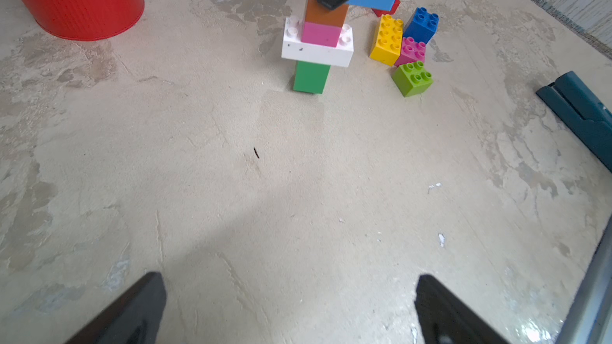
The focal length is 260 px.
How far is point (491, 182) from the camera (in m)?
0.284
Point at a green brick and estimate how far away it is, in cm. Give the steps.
Location: (311, 75)
Edges: (294, 75), (326, 80)
Size in pixels = √((326 − 294)² + (80 − 75)²) = 32 px
Actual size ≈ 3.2 cm
Depth = focal length × actual size ÷ size in pixels = 260 × 3.2 ÷ 32 = 26.0 cm
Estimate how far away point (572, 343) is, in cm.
22.0
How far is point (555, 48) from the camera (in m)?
0.436
